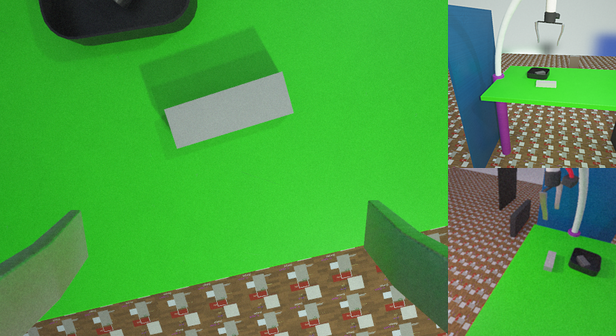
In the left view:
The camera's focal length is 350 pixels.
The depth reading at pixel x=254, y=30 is 39.2 cm.
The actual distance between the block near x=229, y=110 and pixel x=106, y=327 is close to 129.4 cm.
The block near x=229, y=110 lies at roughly 38.0 cm from the camera.
